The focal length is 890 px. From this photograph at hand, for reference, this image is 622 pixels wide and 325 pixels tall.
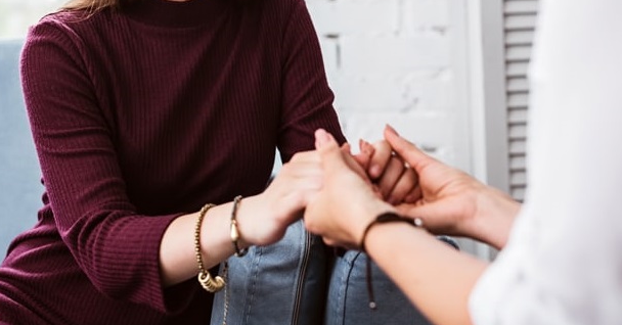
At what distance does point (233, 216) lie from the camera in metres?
1.03

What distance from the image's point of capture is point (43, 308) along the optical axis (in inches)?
46.9

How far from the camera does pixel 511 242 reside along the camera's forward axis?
619 millimetres

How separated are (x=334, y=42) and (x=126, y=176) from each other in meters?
0.64

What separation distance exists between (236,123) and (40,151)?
10.8 inches

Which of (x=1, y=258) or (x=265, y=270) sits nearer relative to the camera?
(x=265, y=270)

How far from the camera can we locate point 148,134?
1.22 meters

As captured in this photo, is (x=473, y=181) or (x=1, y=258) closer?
(x=473, y=181)

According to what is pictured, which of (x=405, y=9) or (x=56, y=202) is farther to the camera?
(x=405, y=9)

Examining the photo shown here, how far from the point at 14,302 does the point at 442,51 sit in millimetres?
916

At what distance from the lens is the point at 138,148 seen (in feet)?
3.99

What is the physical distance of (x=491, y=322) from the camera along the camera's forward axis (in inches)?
23.7

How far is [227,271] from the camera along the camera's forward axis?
1.21 m

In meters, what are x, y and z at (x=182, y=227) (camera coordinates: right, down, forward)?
(-0.15, 0.08, 1.06)

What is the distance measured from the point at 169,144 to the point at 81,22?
0.67ft

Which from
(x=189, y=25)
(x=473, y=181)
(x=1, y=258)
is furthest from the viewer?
(x=1, y=258)

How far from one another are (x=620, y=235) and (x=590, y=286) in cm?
4

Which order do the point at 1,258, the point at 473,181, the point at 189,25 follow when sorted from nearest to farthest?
the point at 473,181
the point at 189,25
the point at 1,258

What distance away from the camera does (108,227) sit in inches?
42.6

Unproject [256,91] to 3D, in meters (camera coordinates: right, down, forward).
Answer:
(-0.08, -0.10, 1.29)

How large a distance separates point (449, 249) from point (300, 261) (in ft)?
1.52

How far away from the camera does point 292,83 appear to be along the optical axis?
4.34ft

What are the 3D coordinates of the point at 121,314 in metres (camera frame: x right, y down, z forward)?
(-0.25, 0.20, 1.20)
